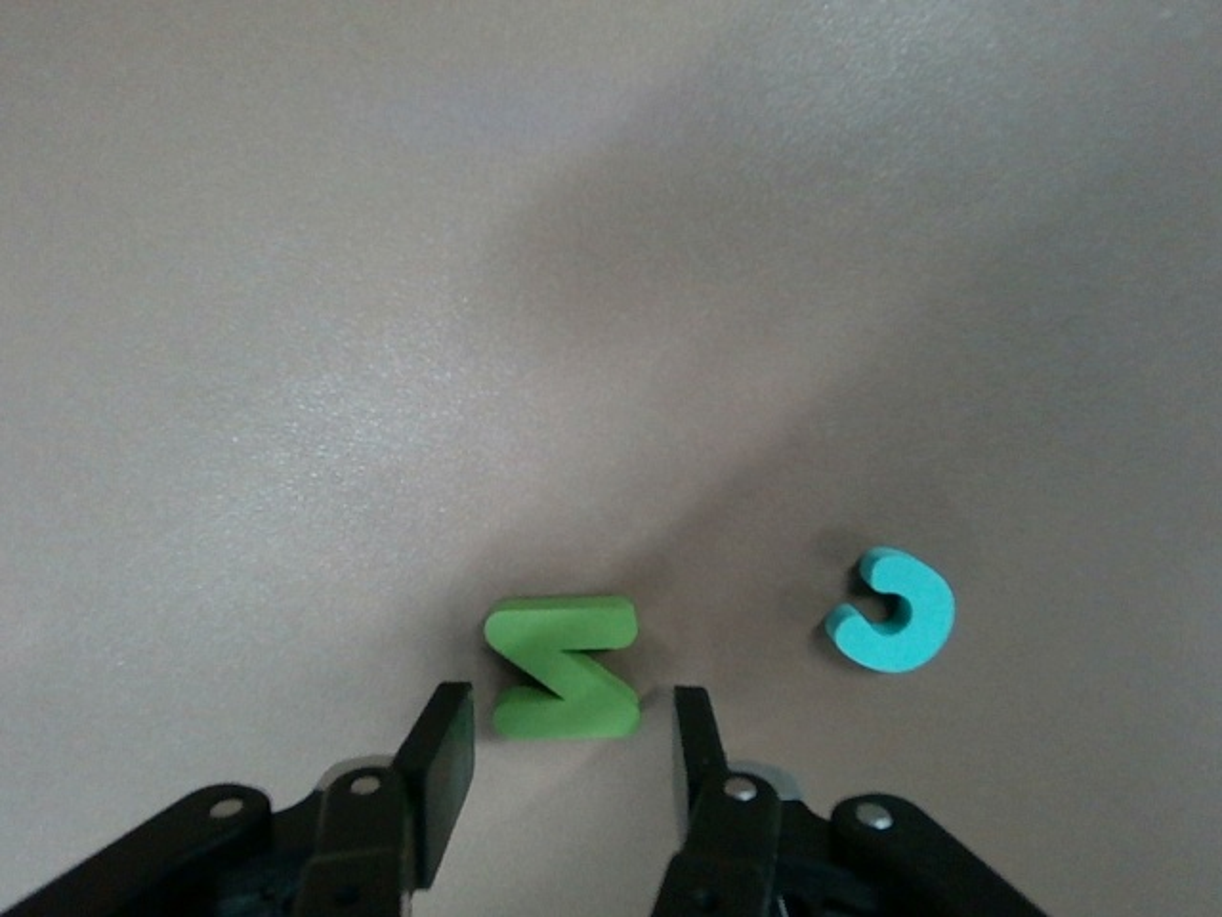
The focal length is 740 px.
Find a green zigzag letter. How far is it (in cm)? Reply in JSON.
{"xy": [564, 665], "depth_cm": 15.4}
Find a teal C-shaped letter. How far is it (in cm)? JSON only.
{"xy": [892, 610], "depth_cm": 15.9}
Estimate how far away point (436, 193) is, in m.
0.15
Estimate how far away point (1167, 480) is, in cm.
15.5
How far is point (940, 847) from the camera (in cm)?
10.1
